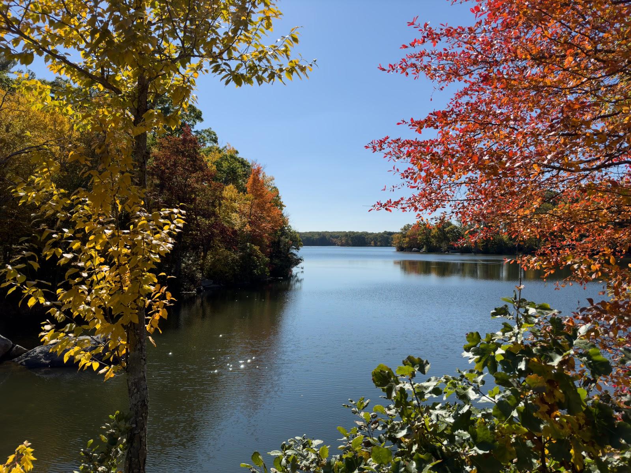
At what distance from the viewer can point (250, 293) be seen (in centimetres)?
2216

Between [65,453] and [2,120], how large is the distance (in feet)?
41.4

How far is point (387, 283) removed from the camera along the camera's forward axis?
90.2 ft

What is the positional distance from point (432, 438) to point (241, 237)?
2386 cm

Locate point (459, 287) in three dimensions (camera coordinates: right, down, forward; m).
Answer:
(8.55, 3.04, 24.08)

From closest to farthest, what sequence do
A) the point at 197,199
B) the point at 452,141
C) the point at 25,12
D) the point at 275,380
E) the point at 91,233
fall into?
the point at 25,12
the point at 91,233
the point at 452,141
the point at 275,380
the point at 197,199

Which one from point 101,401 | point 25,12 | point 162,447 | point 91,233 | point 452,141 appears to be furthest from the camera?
point 101,401

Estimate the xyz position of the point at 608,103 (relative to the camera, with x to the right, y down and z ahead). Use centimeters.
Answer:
(235, -106, 325)

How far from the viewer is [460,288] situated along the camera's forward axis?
77.7ft

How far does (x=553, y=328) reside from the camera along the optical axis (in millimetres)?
1609

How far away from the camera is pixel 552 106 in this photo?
109 inches

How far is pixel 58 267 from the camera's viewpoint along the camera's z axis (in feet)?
47.5

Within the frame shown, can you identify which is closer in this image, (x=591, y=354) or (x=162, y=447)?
(x=591, y=354)

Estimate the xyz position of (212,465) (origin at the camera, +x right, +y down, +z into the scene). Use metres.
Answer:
(-1.36, 3.05, 5.38)

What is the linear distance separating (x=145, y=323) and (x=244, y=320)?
478 inches

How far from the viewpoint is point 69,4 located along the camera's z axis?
242 centimetres

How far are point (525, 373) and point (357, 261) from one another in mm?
56294

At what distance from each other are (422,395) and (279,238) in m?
31.1

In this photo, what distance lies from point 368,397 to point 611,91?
5819 mm

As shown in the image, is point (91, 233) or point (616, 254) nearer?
point (91, 233)

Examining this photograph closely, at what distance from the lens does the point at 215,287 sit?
933 inches

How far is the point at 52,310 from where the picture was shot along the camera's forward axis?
238cm

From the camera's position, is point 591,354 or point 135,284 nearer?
point 591,354
